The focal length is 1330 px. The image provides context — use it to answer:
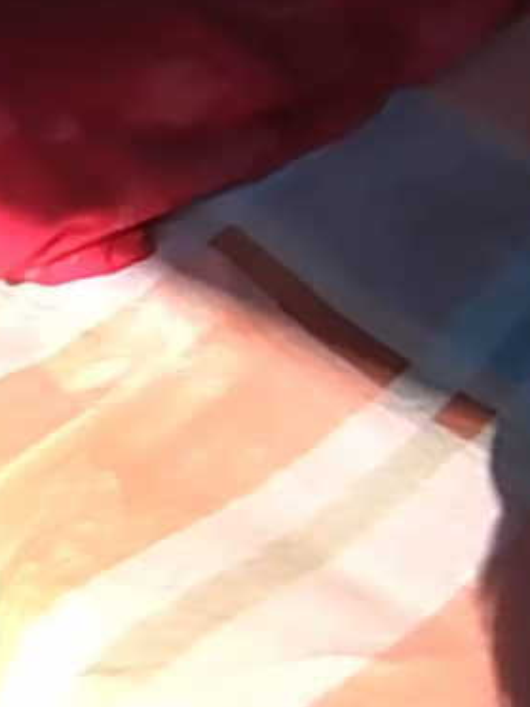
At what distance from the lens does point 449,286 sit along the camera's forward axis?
838 mm

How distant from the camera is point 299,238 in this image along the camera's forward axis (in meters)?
0.876

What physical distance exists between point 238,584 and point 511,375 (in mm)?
232

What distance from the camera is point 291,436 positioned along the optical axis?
0.719 meters

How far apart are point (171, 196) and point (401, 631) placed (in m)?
0.390

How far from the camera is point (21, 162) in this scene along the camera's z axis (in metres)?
0.779

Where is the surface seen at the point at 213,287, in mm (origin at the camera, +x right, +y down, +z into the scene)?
(-32, -41, 833)

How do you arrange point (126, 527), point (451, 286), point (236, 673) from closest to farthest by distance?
point (236, 673) → point (126, 527) → point (451, 286)

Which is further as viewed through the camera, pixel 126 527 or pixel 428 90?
pixel 428 90

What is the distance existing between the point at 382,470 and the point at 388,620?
107 mm

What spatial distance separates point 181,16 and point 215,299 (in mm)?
208

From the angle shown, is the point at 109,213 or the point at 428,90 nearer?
the point at 109,213

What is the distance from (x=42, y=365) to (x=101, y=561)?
0.530ft

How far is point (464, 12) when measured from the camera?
1074mm

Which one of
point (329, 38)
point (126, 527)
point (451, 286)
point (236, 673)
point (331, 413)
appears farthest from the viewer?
point (329, 38)

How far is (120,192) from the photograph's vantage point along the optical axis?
0.814 meters

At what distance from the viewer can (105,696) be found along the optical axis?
1.958 ft

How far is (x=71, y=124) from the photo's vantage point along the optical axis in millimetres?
802

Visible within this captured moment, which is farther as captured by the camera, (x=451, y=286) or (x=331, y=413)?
(x=451, y=286)

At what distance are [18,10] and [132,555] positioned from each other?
39.1 centimetres

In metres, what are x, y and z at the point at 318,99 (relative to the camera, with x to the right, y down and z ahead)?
(0.039, -0.184, 0.975)

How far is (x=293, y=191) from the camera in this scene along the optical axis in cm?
92.7

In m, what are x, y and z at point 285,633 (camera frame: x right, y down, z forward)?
(0.010, 0.128, 0.607)
